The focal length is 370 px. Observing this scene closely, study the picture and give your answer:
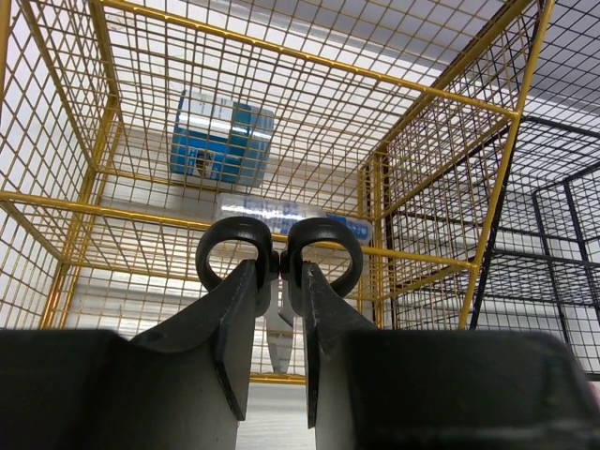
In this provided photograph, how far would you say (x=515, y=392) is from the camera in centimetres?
3.1

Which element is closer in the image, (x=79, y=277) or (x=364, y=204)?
(x=79, y=277)

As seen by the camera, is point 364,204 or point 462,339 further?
point 364,204

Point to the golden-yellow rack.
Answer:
(423, 150)

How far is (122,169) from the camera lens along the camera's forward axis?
12.81 inches

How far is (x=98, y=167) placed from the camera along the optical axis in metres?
0.305

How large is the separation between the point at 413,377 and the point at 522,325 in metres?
0.454

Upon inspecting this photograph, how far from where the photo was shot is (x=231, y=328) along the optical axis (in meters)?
0.092

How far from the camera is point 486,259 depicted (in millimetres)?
235

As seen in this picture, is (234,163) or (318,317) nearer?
(318,317)

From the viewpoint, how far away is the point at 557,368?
32mm

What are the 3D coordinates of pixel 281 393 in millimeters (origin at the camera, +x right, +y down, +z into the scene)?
(-9, 140, 311)

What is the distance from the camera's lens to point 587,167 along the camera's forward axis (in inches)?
16.90

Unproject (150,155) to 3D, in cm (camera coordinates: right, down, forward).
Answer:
(-13.2, -6.8, 34.0)

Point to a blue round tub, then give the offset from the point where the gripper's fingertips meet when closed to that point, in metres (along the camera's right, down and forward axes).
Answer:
[223, 144], offset (-0.048, -0.081, 0.133)

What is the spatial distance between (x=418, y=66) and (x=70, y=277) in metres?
0.470

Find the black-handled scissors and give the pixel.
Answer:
(323, 245)

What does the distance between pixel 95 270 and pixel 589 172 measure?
1.751 feet

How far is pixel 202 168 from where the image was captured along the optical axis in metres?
0.300

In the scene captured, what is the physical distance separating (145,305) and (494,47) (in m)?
0.322
